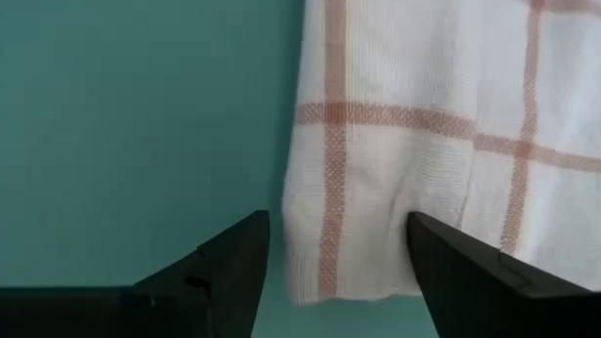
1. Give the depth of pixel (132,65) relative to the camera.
Somewhere near 4.9 inches.
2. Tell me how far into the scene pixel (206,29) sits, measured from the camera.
Approximately 5.0 inches.
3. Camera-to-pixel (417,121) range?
It's roughly 4.2 inches from the lens.
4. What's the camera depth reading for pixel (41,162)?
About 4.7 inches.
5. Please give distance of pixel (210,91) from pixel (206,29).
Looks like 1.0 inches.
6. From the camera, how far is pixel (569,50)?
Approximately 4.9 inches.
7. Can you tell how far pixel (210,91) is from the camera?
The depth is 5.0 inches.
